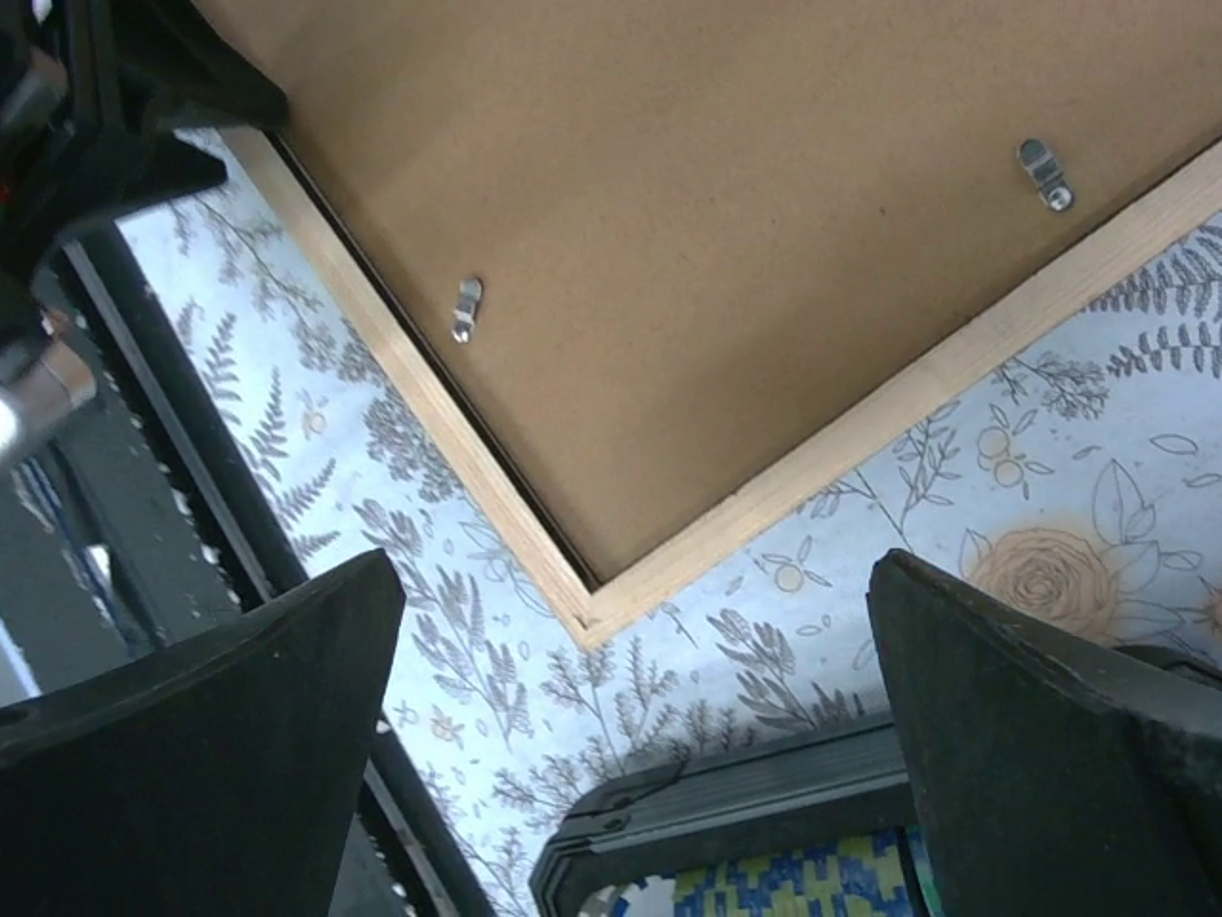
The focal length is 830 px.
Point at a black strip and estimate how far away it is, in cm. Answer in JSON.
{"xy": [147, 362], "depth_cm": 34.0}
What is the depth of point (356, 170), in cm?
29.6
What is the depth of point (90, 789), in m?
0.067
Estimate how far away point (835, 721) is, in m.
0.276
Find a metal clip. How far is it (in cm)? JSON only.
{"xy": [1035, 157], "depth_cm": 23.3}
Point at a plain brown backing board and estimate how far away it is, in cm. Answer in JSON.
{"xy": [720, 182], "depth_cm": 26.5}
